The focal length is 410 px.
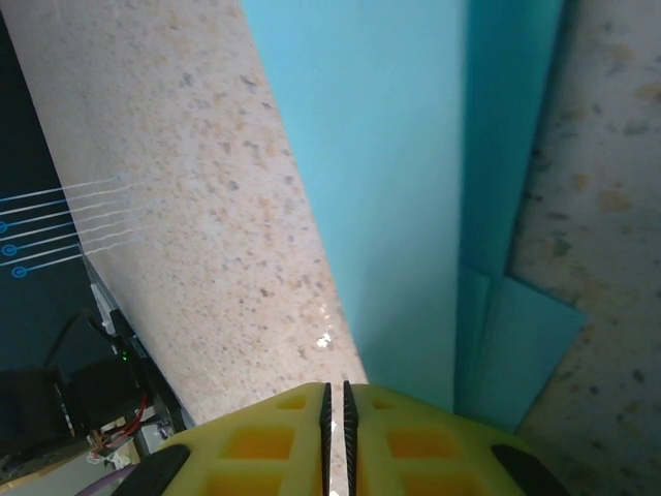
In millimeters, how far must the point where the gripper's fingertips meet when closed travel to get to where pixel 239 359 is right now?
100

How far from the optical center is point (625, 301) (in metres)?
0.051

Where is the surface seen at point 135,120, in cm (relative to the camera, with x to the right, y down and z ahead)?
(-9.4, -6.3, 19.2)

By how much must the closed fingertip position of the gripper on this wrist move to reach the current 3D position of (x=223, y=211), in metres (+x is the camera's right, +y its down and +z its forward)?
(-0.040, -0.049, 0.050)

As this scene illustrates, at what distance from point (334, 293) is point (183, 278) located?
13.5 cm

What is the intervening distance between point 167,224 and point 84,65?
122mm

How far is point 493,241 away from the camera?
0.063 meters

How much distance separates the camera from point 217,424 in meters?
0.069

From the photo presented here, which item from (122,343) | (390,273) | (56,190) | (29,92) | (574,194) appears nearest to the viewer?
(574,194)

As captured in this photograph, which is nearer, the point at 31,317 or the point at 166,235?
the point at 166,235

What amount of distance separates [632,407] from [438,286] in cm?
3.2

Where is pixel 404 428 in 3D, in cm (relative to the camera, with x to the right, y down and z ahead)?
(1.2, 3.0, 6.9)

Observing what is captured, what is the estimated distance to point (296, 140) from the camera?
0.090m

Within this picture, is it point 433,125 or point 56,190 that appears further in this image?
point 56,190

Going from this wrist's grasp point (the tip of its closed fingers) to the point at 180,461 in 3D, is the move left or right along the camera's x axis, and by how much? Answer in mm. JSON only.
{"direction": "left", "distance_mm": 23}

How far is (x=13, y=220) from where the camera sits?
0.572 meters

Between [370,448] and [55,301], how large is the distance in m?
0.733

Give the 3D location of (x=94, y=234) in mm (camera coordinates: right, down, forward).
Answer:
(-262, -20, 443)

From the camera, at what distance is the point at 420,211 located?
0.070 metres

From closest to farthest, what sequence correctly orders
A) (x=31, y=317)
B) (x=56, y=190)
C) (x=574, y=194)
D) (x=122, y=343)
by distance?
1. (x=574, y=194)
2. (x=122, y=343)
3. (x=56, y=190)
4. (x=31, y=317)

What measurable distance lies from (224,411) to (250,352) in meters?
0.090

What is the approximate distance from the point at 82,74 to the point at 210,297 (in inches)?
7.06

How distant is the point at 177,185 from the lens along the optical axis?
0.570 feet

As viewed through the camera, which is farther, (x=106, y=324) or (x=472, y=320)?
(x=106, y=324)

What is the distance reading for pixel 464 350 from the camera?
0.073 m

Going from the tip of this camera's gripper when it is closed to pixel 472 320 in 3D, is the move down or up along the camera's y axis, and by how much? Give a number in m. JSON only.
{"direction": "up", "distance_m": 0.023}

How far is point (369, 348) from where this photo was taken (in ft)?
0.303
